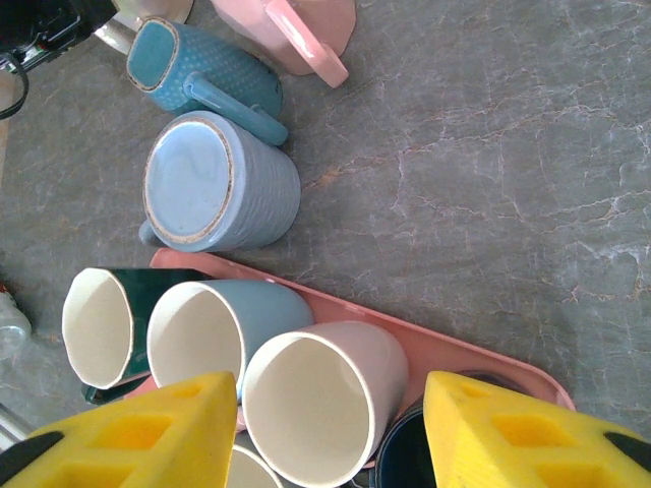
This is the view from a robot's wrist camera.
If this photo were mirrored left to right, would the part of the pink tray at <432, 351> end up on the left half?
Yes
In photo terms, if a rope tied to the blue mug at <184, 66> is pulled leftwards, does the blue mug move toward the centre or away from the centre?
Away from the centre
